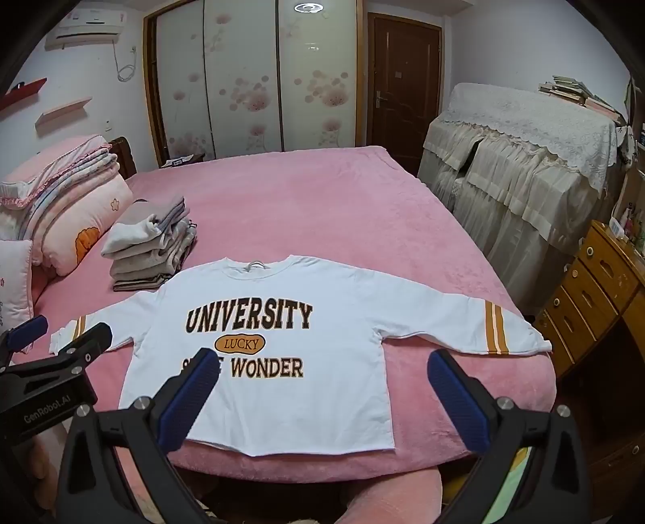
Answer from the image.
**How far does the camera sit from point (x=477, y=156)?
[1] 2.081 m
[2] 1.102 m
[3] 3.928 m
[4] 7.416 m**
2

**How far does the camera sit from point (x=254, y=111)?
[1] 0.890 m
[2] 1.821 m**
2

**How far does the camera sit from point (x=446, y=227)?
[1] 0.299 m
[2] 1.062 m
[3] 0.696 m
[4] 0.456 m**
3

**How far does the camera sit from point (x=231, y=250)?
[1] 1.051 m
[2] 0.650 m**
2

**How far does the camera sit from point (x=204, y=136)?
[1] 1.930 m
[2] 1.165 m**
1

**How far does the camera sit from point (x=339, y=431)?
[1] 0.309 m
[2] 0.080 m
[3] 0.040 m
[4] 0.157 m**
1

